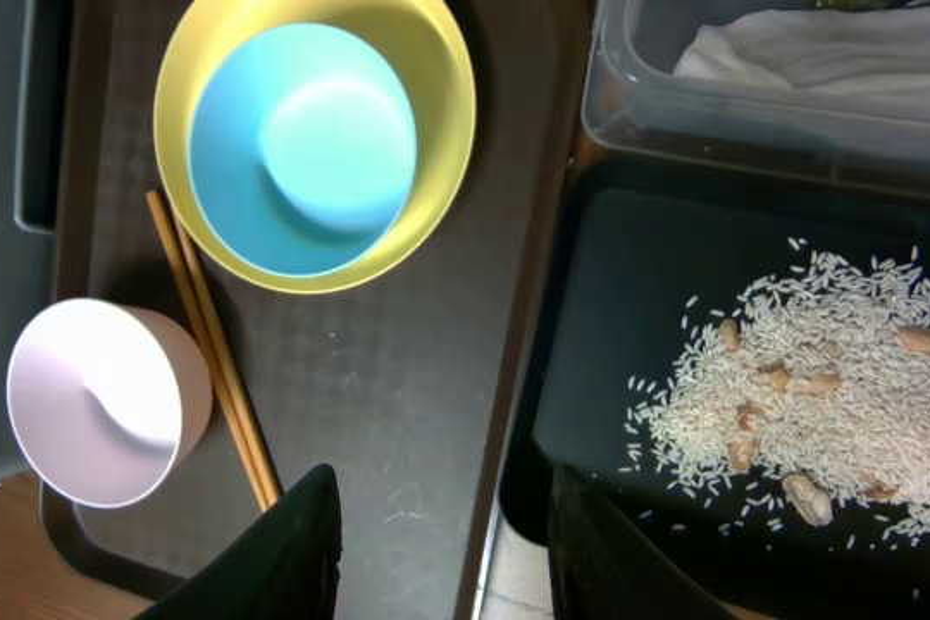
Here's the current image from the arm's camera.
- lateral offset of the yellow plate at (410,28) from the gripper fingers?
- Approximately 1.6 centimeters left.
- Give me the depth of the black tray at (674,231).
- About 27.7 centimeters.
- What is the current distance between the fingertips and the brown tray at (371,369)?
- 22.8 centimeters from the fingertips.
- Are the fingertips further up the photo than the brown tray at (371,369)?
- No.
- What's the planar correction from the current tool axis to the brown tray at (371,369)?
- The gripper should go 3.9 centimeters left and 9.4 centimeters down.
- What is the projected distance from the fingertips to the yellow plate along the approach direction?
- Roughly 25.6 centimeters ahead of the tips.
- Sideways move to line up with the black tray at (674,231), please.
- About 11.6 centimeters right, I think.
